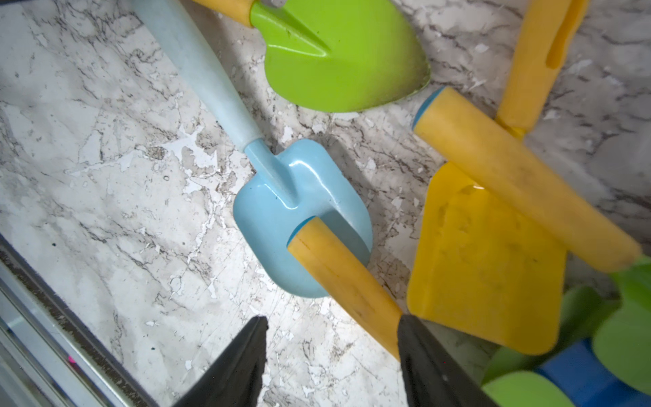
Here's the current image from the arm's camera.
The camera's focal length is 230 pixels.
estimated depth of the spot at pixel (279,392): 160 mm.
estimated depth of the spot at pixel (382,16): 125 mm.
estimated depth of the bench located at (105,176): 181 mm.
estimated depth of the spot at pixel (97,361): 191 mm.
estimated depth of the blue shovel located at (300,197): 149 mm.
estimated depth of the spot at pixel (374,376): 148 mm.
